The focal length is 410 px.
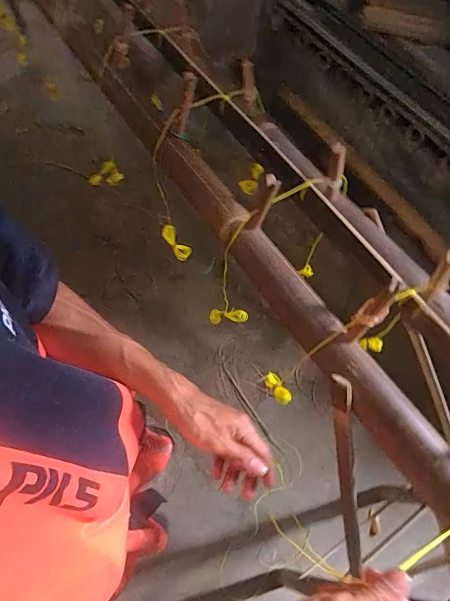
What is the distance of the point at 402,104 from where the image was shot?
1.469 m

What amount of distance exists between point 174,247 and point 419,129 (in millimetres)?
1132

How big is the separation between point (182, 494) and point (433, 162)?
54.18 inches

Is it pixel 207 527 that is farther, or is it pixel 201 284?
pixel 201 284

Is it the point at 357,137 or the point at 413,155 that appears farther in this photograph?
the point at 357,137

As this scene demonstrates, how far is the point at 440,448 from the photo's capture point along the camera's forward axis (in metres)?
0.383

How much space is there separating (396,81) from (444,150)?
0.300 metres

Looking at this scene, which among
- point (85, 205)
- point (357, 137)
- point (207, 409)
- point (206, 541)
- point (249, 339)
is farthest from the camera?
point (357, 137)

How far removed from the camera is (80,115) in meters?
1.489

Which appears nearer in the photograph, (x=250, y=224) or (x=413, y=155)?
(x=250, y=224)

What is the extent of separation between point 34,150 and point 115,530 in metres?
1.480

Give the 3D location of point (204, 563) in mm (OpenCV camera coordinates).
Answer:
(-56, 722, 1093)

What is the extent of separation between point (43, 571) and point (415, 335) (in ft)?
1.886

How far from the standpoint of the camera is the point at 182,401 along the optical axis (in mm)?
385

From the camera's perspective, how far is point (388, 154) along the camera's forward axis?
5.240 ft

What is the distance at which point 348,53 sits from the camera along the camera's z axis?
1.562 metres

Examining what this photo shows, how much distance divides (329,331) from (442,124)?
125.4 cm

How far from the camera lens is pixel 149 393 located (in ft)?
1.280

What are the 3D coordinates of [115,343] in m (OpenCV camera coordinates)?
(-0.107, 0.042, 0.393)

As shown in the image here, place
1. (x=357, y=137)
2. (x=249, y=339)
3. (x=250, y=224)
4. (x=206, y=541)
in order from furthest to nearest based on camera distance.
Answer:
(x=357, y=137)
(x=249, y=339)
(x=206, y=541)
(x=250, y=224)

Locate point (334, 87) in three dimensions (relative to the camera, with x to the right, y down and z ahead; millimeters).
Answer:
(437, -851, 1661)

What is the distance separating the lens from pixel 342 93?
1649mm

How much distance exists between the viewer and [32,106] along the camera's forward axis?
1.464 meters
